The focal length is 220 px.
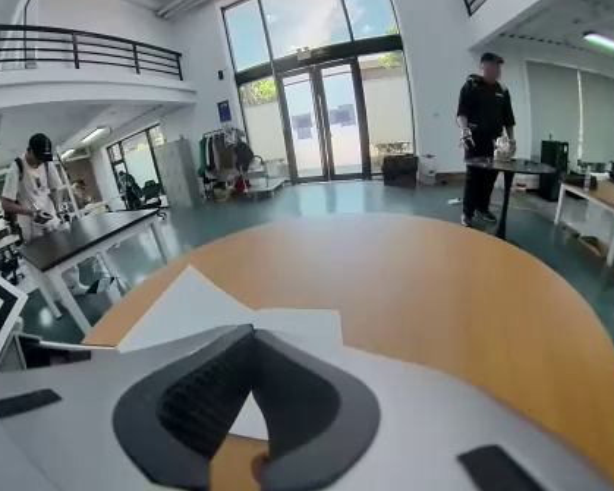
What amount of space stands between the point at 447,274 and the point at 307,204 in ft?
9.752

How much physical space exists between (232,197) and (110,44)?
3.577 metres

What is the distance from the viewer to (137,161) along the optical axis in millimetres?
4710

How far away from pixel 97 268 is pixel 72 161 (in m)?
4.705

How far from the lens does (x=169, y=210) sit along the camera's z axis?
407.7cm

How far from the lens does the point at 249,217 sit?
10.093 feet

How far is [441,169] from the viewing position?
3.489 m

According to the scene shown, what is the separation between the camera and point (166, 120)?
3.964 metres

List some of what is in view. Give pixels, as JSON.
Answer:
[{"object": "white pages", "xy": [176, 298]}]

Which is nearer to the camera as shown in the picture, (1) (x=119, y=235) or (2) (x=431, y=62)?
(1) (x=119, y=235)

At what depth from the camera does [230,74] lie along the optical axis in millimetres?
3333

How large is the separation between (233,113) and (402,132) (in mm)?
3162

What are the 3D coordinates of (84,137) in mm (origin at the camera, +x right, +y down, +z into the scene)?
(-4718, -2300, 2899)

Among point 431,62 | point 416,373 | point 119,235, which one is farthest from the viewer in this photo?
point 431,62

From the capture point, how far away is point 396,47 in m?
2.842

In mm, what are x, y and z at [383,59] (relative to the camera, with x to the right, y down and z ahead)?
(1453, -3049, 3022)

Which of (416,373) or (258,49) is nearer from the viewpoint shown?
(416,373)

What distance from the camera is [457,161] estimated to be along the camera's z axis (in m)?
3.356
